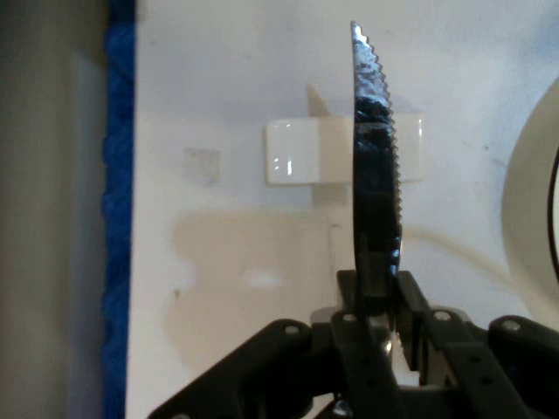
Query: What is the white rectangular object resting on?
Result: The white rectangular object is resting on a white surface.
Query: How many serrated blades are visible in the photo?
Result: There is one serrated blade visible.
Query: closer to camera: pixel 359,76 or pixel 87,262?
Result: pixel 359,76
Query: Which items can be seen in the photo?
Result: The photo shows a serrated knife, a black gripper, a white rectangular block, part of a round pale object, a white surface and a strip of blue material.
Query: distance camera pixel 174,43
In centimeters, please. Round it. Digits only.
Result: 27
Query: How far is the knife seen at 376,175 from where the picture was taken? In centimeters, please. Round it. Digits only.
Result: 17
